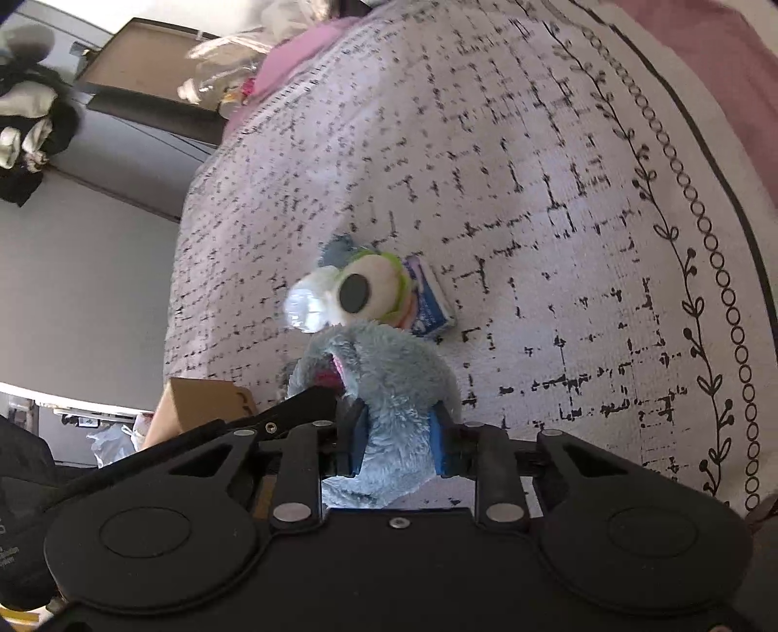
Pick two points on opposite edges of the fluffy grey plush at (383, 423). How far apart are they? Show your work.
Physical size ≈ 7.3 cm
Endpoints: (352, 324), (406, 493)
Apparent size = √((406 - 352)² + (493 - 324)²) = 177 px
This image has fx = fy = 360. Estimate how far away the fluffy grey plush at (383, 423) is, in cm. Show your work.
Depth = focal length · physical size / apparent size = 360 · 7.3 / 177 = 14.8 cm
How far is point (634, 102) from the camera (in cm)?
18.7
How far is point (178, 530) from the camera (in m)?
0.044
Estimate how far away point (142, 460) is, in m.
0.084
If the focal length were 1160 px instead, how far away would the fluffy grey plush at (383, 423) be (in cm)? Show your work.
Depth = focal length · physical size / apparent size = 1160 · 7.3 / 177 = 47.8 cm
